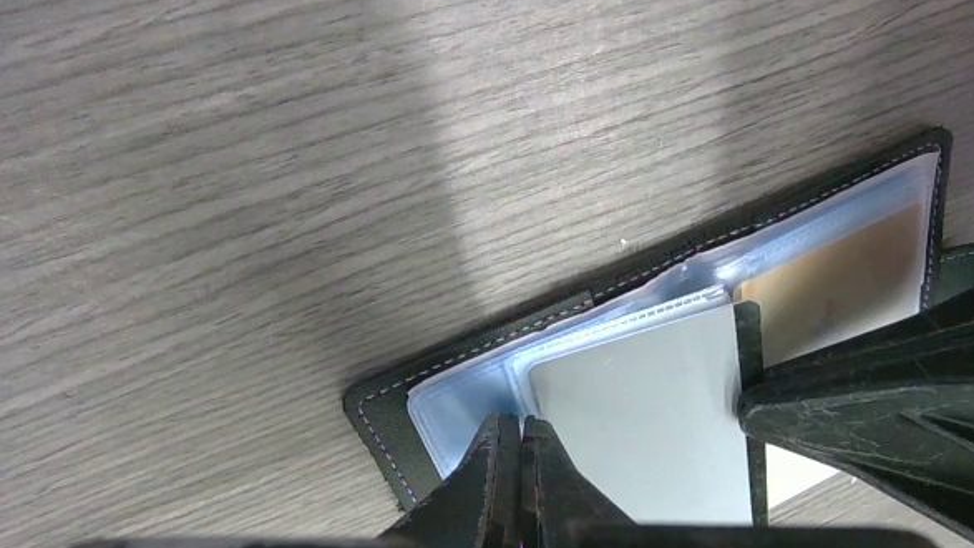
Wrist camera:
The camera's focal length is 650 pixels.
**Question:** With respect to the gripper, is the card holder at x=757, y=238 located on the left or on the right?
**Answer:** right

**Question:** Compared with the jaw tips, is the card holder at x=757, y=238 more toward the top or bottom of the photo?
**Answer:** top

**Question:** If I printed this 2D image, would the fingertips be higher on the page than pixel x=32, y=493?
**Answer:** yes

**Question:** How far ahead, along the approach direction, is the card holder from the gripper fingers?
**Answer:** 0.033m

